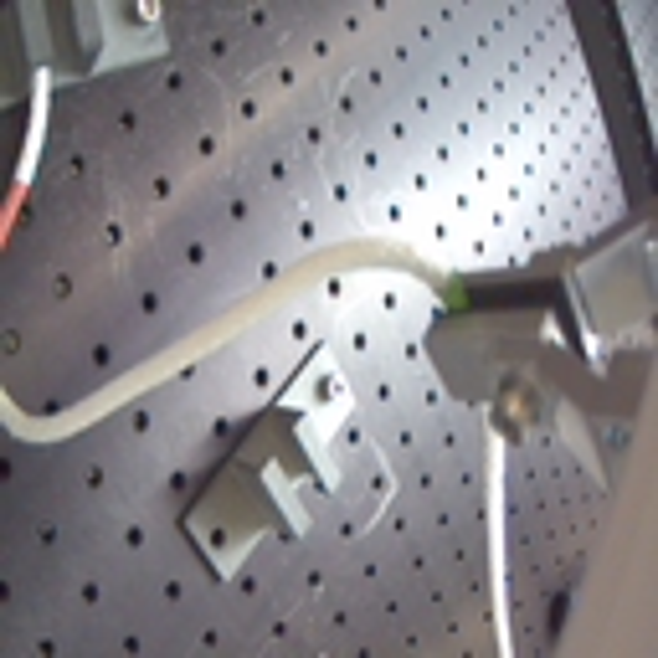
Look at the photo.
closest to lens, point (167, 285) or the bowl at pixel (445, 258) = not in view
